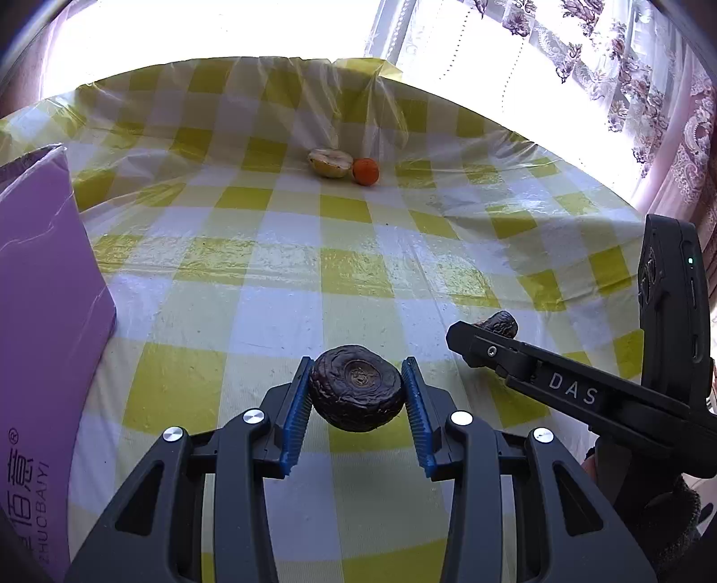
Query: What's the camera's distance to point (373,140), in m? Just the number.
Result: 0.372
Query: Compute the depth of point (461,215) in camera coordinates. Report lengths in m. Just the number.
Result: 0.349
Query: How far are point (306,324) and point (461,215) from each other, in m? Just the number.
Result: 0.277
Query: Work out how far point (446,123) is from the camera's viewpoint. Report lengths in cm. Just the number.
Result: 37.7
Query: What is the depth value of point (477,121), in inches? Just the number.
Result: 14.9
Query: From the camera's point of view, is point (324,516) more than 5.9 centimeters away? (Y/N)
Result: Y
